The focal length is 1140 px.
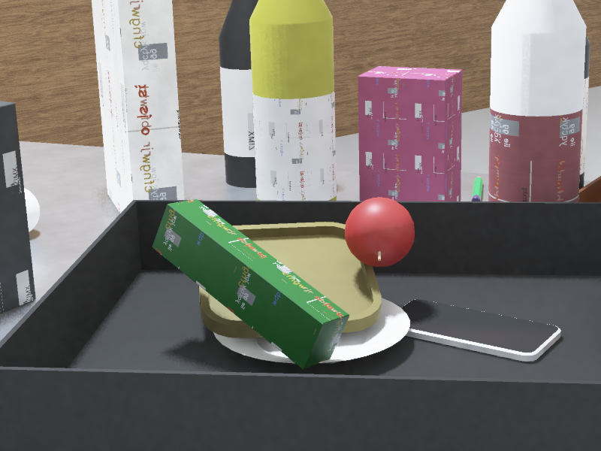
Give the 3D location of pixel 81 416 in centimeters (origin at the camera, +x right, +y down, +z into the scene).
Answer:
(-14.4, 12.6, 74.9)

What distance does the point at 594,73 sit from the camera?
526.3 cm

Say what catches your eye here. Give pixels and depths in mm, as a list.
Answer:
- pencil (477, 189): 1363 mm

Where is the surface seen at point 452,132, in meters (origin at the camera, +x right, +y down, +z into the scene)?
(0.168, -0.102, 1.255)

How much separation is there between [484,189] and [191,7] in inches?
106.92

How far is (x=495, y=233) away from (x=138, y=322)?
0.348 m

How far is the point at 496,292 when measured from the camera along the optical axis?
1053mm

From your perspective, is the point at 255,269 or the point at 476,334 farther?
the point at 476,334

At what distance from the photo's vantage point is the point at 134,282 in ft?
3.641

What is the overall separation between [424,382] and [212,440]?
0.473 feet

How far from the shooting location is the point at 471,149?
419.1 centimetres

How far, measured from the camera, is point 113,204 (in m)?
1.384

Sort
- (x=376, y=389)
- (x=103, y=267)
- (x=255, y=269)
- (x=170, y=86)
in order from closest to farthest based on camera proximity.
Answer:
(x=376, y=389) < (x=255, y=269) < (x=103, y=267) < (x=170, y=86)

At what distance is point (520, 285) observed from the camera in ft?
3.510

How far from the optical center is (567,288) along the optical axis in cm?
105.9

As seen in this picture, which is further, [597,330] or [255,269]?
[597,330]

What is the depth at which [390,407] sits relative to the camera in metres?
0.720

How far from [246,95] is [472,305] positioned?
498mm
